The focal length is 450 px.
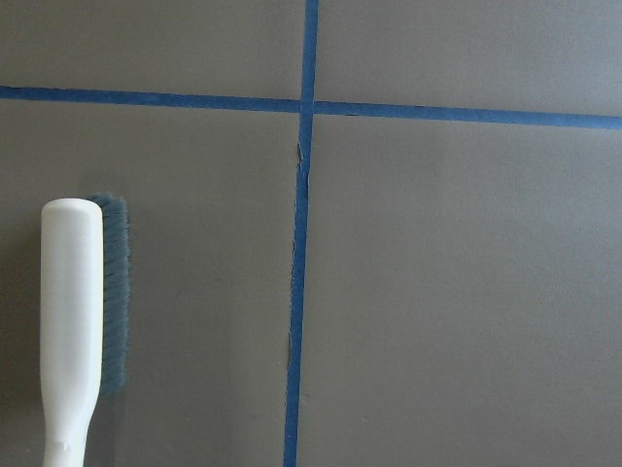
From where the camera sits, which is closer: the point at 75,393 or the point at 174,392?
the point at 75,393

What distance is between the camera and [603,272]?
356 millimetres

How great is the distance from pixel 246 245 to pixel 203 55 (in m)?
0.15

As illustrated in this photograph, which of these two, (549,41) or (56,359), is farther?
(549,41)

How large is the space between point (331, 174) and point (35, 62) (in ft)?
0.80

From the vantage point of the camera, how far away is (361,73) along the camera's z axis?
351mm

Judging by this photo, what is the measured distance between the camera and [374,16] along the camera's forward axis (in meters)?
0.35

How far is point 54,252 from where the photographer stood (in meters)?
0.30

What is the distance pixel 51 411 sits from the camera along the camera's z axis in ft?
1.01

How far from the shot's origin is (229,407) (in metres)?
0.35

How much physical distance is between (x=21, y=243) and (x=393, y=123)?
303 mm

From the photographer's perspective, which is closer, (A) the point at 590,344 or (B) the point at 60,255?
(B) the point at 60,255

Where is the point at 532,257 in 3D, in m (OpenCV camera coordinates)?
(0.174, 0.020, 0.355)

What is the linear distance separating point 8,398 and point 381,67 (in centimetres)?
38.9

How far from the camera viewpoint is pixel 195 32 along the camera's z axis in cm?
34.7

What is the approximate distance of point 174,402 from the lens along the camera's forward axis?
350mm

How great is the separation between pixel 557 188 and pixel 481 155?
66 millimetres

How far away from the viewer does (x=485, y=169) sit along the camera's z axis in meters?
0.35

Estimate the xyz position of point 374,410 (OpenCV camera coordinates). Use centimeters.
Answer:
(4.9, 13.9, 35.2)

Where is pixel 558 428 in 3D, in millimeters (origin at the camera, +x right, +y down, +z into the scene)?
(195, 156, 355)

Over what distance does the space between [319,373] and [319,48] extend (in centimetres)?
25.3
